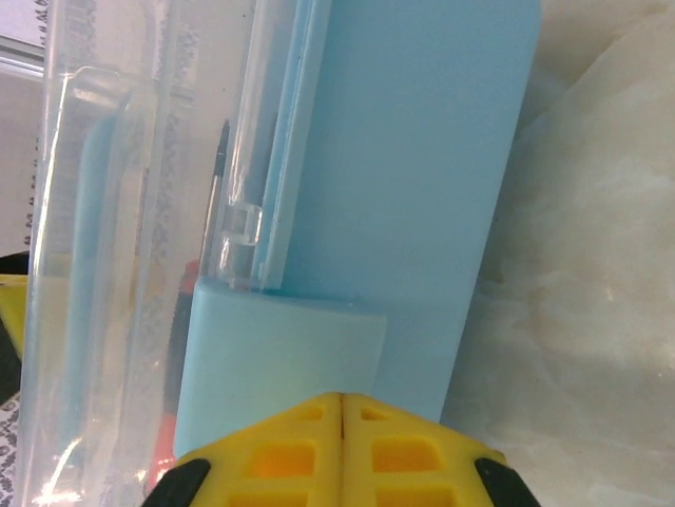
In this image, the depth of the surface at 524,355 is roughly 15 cm.
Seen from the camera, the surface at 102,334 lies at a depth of 12 cm.
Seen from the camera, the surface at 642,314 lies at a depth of 12 cm.
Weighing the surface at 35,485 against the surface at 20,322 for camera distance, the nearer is the surface at 35,485.
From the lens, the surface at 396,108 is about 11 cm away.
